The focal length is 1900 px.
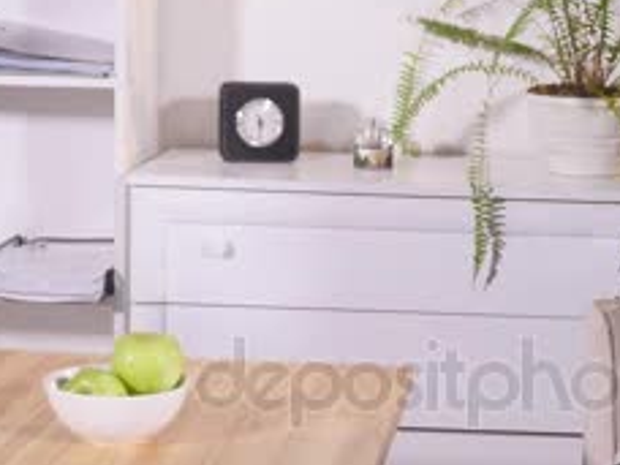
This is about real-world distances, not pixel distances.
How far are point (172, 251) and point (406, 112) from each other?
0.49 metres

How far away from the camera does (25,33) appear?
10.9 feet

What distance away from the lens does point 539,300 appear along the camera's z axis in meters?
3.04

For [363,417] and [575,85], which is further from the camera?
[575,85]

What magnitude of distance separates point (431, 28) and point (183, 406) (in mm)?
1227

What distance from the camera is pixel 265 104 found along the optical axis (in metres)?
3.22

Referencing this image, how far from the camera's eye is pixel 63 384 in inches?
81.8

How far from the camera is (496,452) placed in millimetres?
3099

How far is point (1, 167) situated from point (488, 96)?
0.89 meters

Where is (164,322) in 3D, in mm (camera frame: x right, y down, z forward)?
(-236, 146, 3115)

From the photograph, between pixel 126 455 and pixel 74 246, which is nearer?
pixel 126 455

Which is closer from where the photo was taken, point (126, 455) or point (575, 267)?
point (126, 455)

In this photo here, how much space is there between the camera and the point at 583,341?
3.04 m

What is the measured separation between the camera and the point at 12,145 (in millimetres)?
3477

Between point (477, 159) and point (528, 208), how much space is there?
7.7 inches

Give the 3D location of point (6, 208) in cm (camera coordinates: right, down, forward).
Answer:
(-55, -4, 350)

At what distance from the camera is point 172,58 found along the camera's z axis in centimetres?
343

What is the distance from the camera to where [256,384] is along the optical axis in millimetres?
2312

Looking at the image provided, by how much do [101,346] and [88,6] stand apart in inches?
24.8

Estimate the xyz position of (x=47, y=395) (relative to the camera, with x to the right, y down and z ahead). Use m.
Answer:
(-0.28, 0.18, 2.09)

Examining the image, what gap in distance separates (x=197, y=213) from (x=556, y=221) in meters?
0.58
